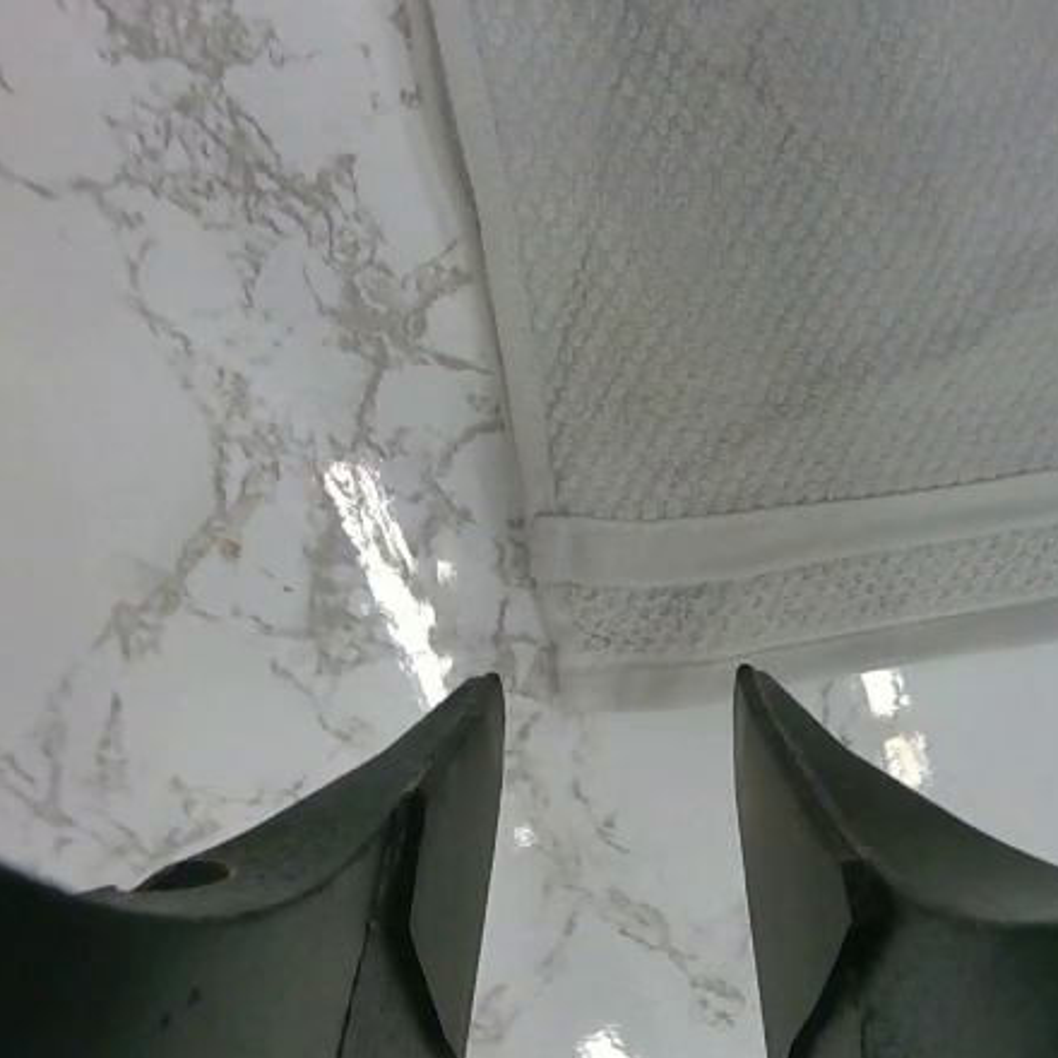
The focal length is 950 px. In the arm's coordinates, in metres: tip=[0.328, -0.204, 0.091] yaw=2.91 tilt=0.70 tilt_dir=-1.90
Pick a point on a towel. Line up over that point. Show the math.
Towel: at (938, 325)
Spot straight below the gripper: (593, 599)
Gap right in the picture ≈ 0.082 m
Gap up in the picture ≈ 0.063 m
Picture right, in the arm's axes = (cos(yaw), sin(yaw)) = (cos(2.91), sin(2.91)) = (-0.973, 0.230)
Picture up, in the arm's axes = (-sin(yaw), cos(yaw)) = (-0.230, -0.973)
Move = gap right · picture right + gap up · picture up = 0.082 · (-0.973, 0.230) + 0.063 · (-0.230, -0.973) = (-0.094, -0.042) m
New position = tip + move = (0.328, -0.204) + (-0.094, -0.042) = (0.234, -0.246) m
Distance to move = √((-0.094)² + (-0.042)²) = 0.103 m
Lined up to begin with (within 0.02 m)? 0.103 ≥ 0.02, so no
